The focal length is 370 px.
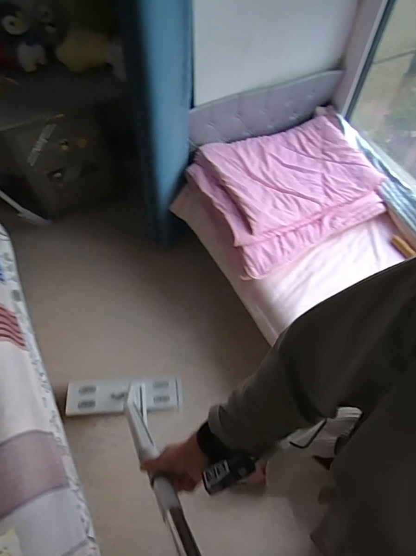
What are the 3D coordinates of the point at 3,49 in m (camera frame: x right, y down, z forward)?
(-0.803, -0.896, 1.450)

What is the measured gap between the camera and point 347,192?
1.357 meters

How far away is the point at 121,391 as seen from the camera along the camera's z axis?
1.349m

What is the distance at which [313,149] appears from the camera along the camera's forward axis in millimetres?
1452

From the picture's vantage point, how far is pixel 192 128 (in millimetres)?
1337

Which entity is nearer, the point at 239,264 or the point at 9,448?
the point at 9,448

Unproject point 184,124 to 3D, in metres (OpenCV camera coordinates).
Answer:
(-0.084, -0.544, 1.307)

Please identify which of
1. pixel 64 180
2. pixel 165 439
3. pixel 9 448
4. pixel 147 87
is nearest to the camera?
pixel 9 448

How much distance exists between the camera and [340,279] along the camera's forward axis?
4.199 feet

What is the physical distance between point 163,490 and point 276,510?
0.863 metres

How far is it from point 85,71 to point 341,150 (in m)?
1.090

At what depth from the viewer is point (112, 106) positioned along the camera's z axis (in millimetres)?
1590

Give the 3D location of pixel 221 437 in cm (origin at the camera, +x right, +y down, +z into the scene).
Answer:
(1.9, 22.0, 51.0)

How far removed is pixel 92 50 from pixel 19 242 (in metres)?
0.881

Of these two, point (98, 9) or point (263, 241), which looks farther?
point (98, 9)

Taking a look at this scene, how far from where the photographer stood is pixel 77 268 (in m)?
1.768

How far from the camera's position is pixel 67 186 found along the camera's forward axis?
1.657 metres

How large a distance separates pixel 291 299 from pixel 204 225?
44.0 cm

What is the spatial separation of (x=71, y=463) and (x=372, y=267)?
44.62 inches

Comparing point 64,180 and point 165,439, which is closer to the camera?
point 165,439

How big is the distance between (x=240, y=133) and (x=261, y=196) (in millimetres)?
340

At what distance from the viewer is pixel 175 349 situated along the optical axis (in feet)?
5.128

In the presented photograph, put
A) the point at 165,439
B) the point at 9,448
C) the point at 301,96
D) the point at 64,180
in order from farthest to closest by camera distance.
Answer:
the point at 64,180, the point at 301,96, the point at 165,439, the point at 9,448
